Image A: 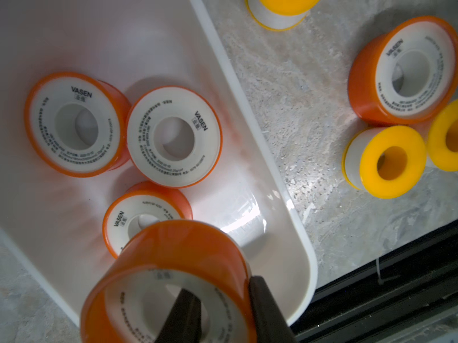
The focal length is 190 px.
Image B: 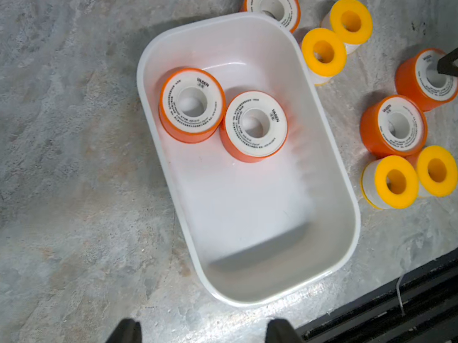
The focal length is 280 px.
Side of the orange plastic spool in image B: right.
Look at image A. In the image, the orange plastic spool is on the left.
